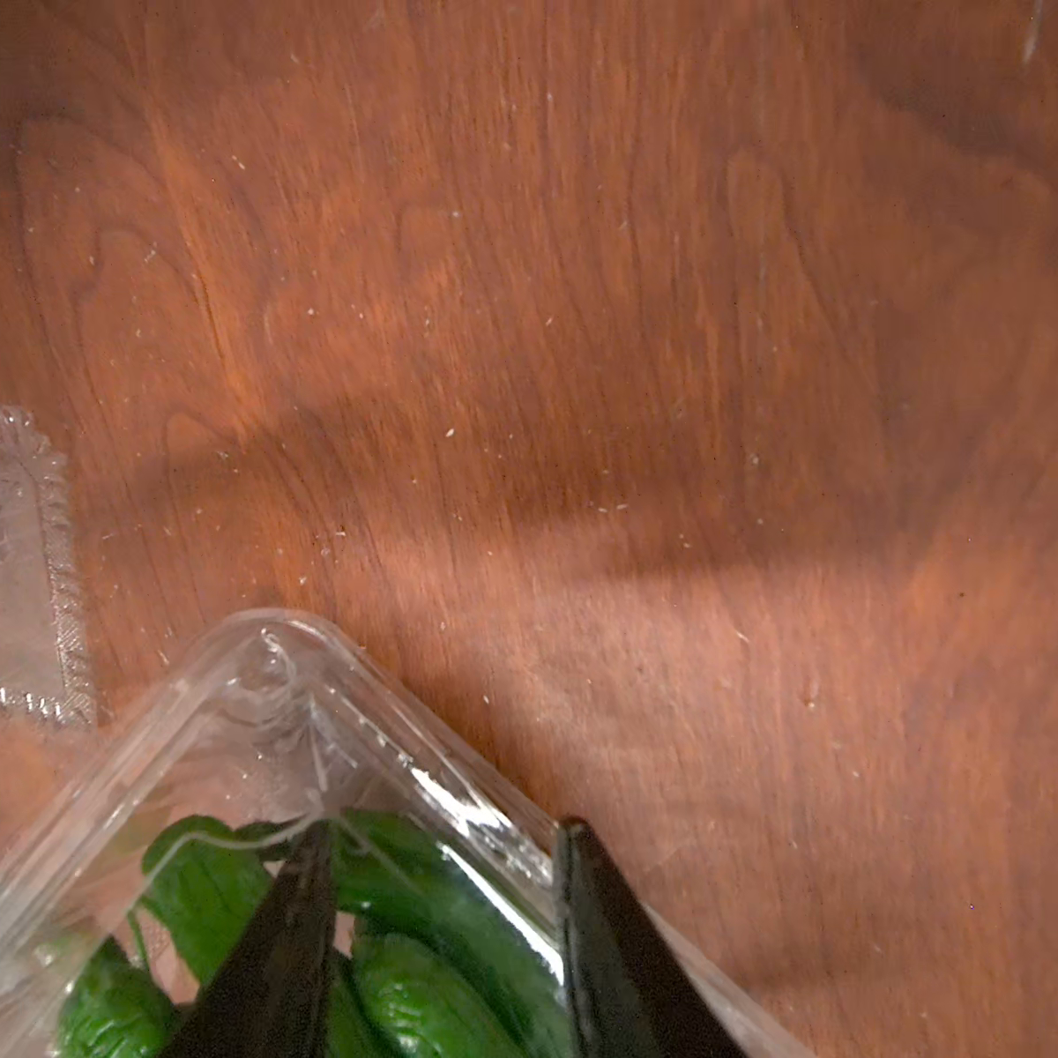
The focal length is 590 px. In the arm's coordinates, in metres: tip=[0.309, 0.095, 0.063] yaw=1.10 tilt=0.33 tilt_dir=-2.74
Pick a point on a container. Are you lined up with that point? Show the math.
Container: pixel (278, 733)
Where the gripper would land: (521, 691)
Offset right in the image ≈ -0.067 m
Offset up in the image ≈ -0.022 m
Image right, in the arm's axes = (cos(yaw), sin(yaw)) = (cos(1.10), sin(1.10)) = (0.454, 0.891)
Image up, in the arm's axes = (-sin(yaw), cos(yaw)) = (-0.891, 0.454)
Move = offset right · image right + offset up · image up = -0.067 · (0.454, 0.891) + (-0.022) · (-0.891, 0.454) = (-0.011, -0.070) m
Target = tip + move = (0.309, 0.095) + (-0.011, -0.070) = (0.298, 0.025) m
Length of the move = √((-0.011)² + (-0.070)²) = 0.071 m
Lined up (within 0.02 m)? 0.071 ≥ 0.02, so no
